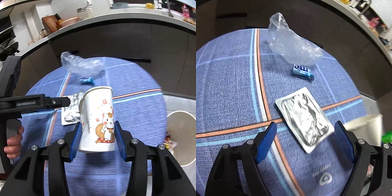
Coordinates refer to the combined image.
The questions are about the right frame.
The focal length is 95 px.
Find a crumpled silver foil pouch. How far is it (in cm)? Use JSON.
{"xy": [304, 119], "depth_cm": 14.4}
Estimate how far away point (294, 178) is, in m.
0.103
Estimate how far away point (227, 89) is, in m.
0.116
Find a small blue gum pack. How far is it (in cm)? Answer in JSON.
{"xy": [302, 71], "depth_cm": 18.6}
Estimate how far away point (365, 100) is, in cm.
141.3
